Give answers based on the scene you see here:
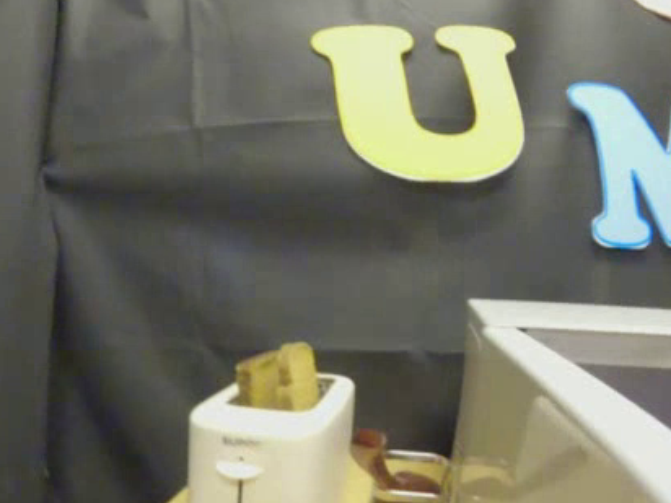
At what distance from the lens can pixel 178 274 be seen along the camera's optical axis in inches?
32.26

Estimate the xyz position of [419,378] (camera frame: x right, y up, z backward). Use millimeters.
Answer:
(141, -215, -803)

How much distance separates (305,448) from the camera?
1.401 ft

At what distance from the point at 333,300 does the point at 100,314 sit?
1.276 ft

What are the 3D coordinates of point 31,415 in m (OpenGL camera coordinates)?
(-0.468, -0.291, -0.674)

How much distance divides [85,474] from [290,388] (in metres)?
0.602

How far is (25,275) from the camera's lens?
71.5 cm

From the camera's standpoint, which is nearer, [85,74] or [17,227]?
[17,227]

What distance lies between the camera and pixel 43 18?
0.844 m

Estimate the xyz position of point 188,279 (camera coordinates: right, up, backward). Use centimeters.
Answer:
(-23.8, -5.0, -81.9)

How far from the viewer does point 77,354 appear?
0.795 m

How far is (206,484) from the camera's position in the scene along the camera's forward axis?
1.390 feet

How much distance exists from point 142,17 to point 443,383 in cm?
92.8

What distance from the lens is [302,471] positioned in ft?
1.393

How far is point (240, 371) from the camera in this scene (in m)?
0.510

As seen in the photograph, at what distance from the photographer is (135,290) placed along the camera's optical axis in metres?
0.819

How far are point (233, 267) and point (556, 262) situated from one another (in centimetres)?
53.6

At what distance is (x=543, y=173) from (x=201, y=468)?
722 mm

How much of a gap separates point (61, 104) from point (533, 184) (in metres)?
0.823

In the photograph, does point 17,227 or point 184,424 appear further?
point 184,424
